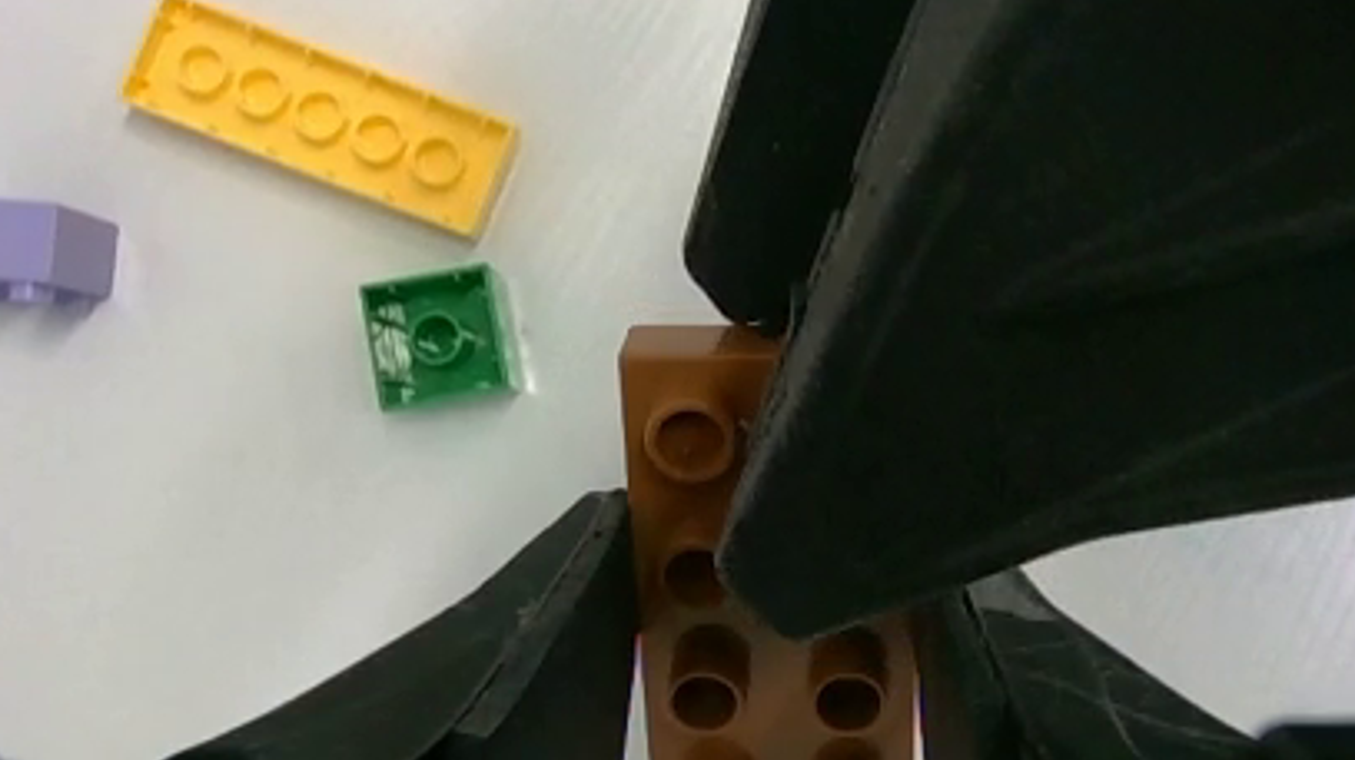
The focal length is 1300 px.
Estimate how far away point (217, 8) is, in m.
0.327
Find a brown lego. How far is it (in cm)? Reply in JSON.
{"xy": [782, 735], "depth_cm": 14.8}
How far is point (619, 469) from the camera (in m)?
0.338
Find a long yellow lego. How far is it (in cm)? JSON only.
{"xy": [227, 77], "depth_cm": 32.8}
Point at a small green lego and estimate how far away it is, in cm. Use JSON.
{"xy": [433, 326], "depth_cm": 32.5}
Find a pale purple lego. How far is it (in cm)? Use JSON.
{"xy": [4, 250], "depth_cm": 30.0}
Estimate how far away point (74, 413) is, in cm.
32.9
